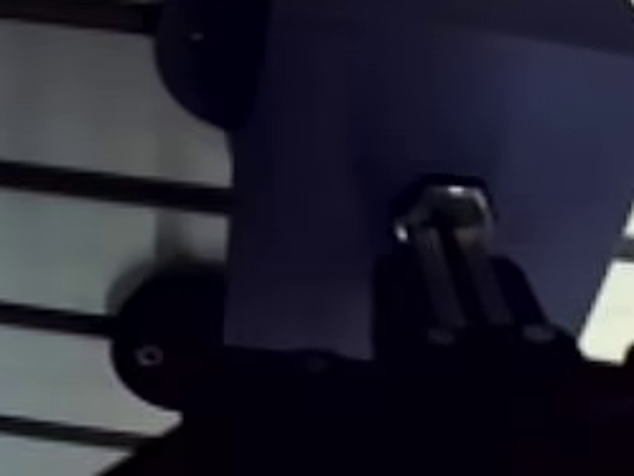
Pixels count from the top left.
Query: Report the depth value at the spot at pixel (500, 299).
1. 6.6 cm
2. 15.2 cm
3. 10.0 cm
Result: 2
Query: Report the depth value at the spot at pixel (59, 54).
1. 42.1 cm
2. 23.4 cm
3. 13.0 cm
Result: 2
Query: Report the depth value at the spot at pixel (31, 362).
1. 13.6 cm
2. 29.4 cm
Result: 2
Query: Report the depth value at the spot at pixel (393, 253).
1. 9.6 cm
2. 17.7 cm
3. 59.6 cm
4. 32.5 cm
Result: 2
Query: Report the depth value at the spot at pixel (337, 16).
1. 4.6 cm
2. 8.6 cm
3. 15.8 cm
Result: 3
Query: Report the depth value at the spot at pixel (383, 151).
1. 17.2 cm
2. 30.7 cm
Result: 1
